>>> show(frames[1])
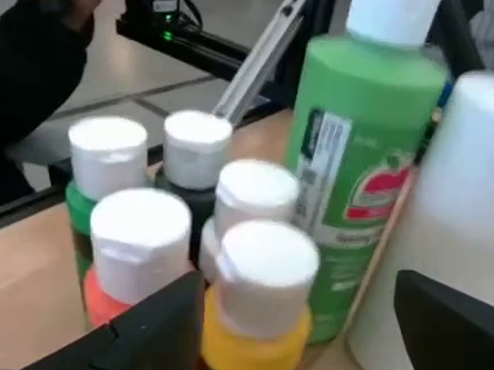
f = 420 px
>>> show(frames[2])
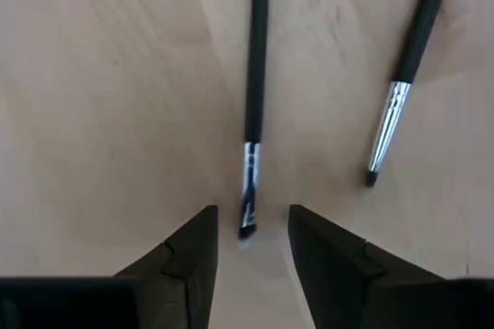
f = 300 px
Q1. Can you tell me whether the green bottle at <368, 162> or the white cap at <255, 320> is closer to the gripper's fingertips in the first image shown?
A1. The white cap.

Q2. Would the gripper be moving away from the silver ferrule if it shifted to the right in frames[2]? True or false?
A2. False.

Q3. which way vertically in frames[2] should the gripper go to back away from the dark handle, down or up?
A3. Down.

